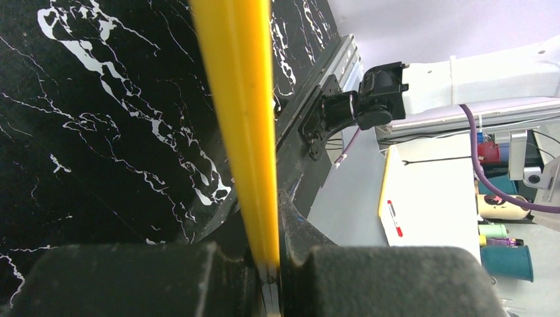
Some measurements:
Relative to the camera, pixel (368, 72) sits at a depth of 18 inches.
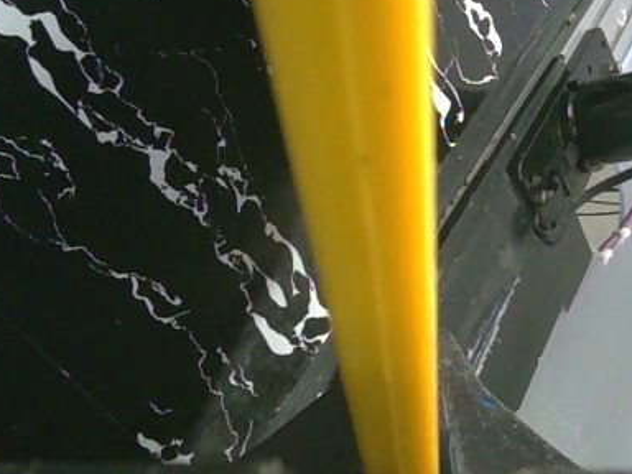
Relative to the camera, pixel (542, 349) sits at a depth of 18 inches.
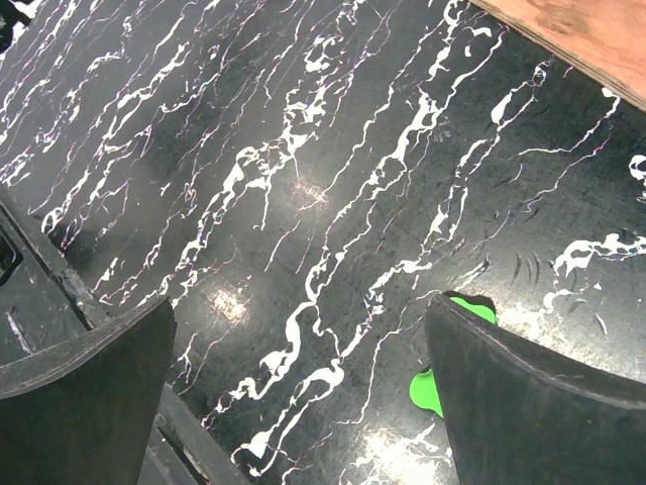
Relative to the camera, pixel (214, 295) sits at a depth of 15 inches.
